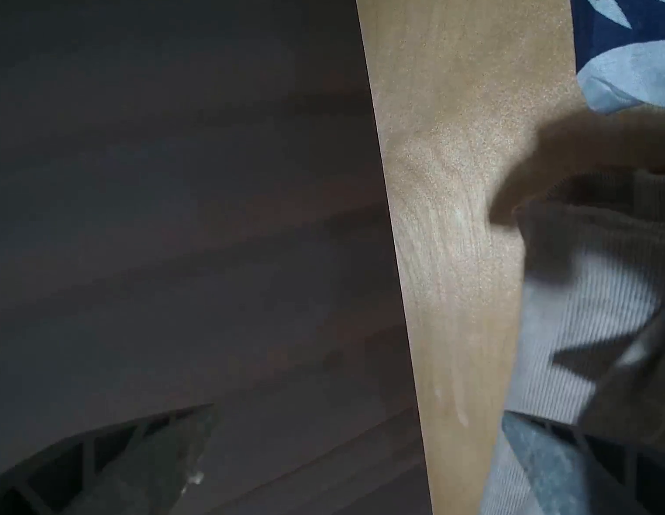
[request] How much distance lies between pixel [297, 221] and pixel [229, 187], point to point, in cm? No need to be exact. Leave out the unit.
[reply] 13
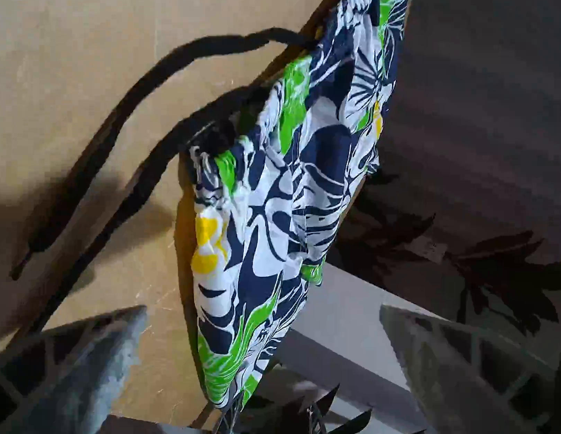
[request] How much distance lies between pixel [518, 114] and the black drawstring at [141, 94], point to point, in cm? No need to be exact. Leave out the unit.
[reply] 117
